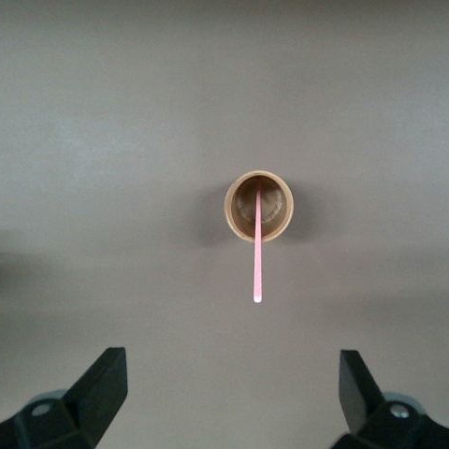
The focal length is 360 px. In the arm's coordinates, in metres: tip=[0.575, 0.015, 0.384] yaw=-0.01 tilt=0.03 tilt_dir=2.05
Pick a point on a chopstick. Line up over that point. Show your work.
Chopstick: pixel (258, 262)
Where the gripper would land: (254, 243)
Gap right in the image ≈ 0.008 m
Gap up in the image ≈ -0.001 m
Image right, in the arm's axes = (cos(yaw), sin(yaw)) = (cos(-0.01), sin(-0.01)) = (1.000, -0.010)
Image up, in the arm's axes = (-sin(yaw), cos(yaw)) = (0.010, 1.000)
Move = gap right * image right + gap up * image up = 0.008 * (1.000, -0.010) + (-0.001) * (0.010, 1.000) = (0.008, -0.001) m
New position = tip + move = (0.575, 0.015) + (0.008, -0.001) = (0.583, 0.014) m
Length of the move = sqrt(0.008^2 + (-0.001)^2) = 0.008 m
Lined up before moving (within 0.02 m)? 0.008 < 0.02, so yes
